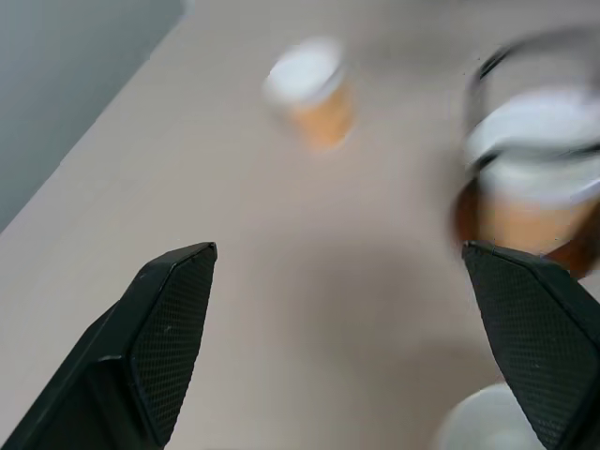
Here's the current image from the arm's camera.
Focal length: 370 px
What's the z-distance of the point at 323,122 from the camera? I need it in metres. Just the number.
0.361
What's the z-distance of the point at 508,374 from the camera? I need it in metres. Just the number.
0.082
What's the z-distance of the point at 95,337 from the camera? I need it in metres. Just the number.
0.061
What's the z-distance of the point at 209,264 from the camera? I need it in metres. Just the number.
0.098
What's the z-distance of the point at 567,411 from the camera? I need it in metres. Just the number.
0.064
What's the z-distance of the point at 328,87 from the camera? I need it in metres. Just the number.
0.333
